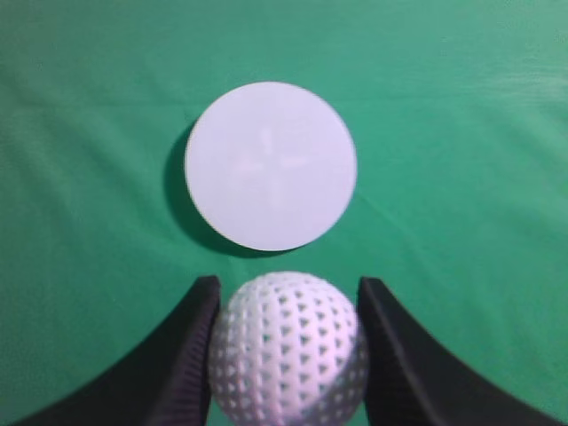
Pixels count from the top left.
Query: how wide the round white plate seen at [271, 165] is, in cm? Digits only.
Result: 12.6
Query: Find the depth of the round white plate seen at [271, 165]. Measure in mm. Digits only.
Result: 310
